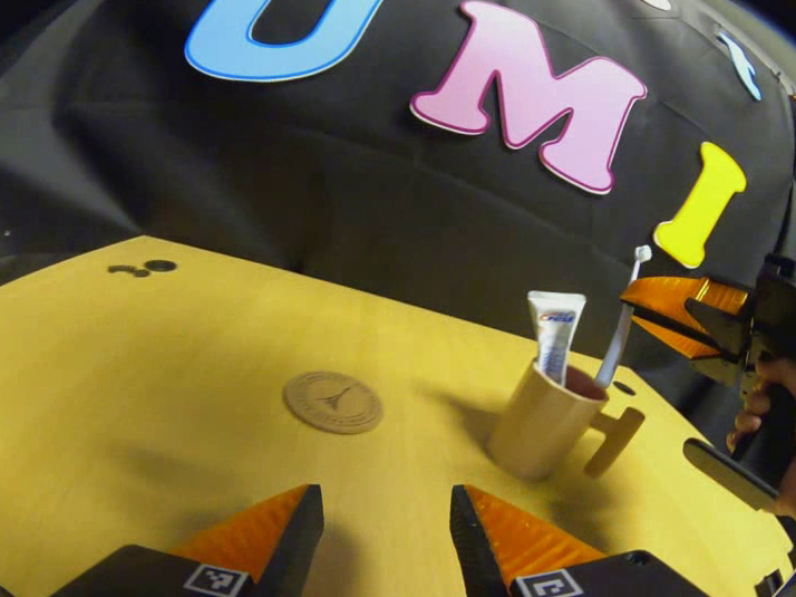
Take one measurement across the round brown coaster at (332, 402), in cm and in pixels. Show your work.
Physical size ≈ 9.2 cm
Opposite edges: (282, 392), (382, 412)
Size in pixels = √((382 − 282)² + (412 − 392)²) = 102 px
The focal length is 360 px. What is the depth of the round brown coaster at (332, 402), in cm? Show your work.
Distance = focal length × physical size / size in pixels = 360 × 9.2 / 102 = 32.5 cm
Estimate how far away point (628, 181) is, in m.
0.467
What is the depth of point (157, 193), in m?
0.467
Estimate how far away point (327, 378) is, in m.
0.341
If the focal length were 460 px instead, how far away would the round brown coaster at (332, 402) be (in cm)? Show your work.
Distance = focal length × physical size / size in pixels = 460 × 9.2 / 102 = 41.5 cm
